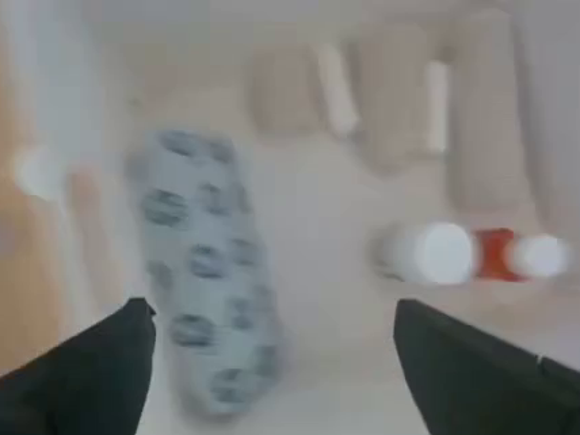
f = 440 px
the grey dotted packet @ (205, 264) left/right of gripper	Left.
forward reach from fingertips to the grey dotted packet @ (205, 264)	0.161 metres.
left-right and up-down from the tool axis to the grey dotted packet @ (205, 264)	Left by 0.027 metres; down by 0.054 metres.
